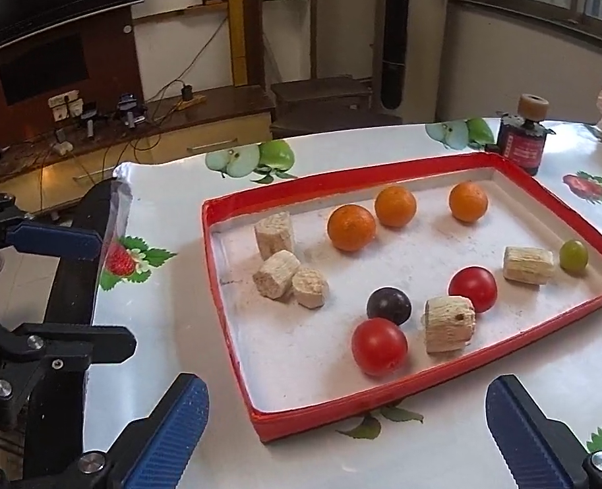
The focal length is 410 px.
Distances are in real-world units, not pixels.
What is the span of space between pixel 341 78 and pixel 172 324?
67.24 inches

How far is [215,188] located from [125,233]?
10.2cm

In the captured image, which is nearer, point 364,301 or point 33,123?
point 364,301

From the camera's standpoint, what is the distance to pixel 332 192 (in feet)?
1.18

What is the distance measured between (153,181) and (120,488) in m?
0.37

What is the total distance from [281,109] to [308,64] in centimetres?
61.3

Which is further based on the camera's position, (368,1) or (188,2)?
(368,1)

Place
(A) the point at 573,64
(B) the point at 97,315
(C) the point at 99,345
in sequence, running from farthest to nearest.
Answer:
(A) the point at 573,64 > (B) the point at 97,315 > (C) the point at 99,345

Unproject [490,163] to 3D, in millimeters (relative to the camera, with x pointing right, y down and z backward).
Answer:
(196, -88, -388)

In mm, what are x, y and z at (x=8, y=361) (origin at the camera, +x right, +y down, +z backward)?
(-110, 40, -117)

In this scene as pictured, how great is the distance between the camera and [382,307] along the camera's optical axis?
0.789 ft

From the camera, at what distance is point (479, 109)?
1.86 meters

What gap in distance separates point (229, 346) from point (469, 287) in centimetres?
15.2

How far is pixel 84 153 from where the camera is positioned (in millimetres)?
1587

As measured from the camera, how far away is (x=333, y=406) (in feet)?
0.59

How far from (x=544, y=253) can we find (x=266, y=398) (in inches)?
8.56

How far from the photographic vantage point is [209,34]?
1883 millimetres

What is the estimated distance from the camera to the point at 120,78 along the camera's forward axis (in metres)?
1.86

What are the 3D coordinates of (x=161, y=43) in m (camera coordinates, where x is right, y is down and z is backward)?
(-0.742, -1.045, -1.841)

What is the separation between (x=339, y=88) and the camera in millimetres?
1612

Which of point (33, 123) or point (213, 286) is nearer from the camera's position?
point (213, 286)

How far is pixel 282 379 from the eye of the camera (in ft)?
0.74

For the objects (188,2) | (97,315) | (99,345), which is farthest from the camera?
(188,2)
